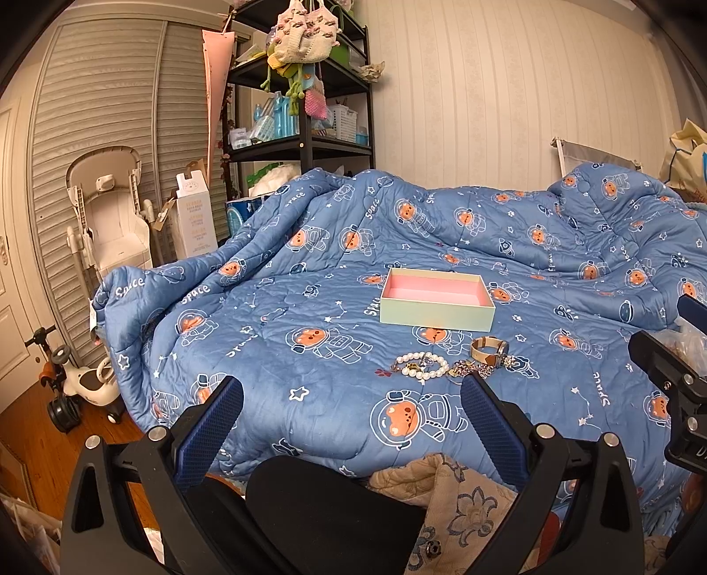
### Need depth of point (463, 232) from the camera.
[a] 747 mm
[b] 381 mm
a

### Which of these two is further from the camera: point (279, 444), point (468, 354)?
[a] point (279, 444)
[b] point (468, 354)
b

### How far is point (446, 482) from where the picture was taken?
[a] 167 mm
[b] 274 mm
a

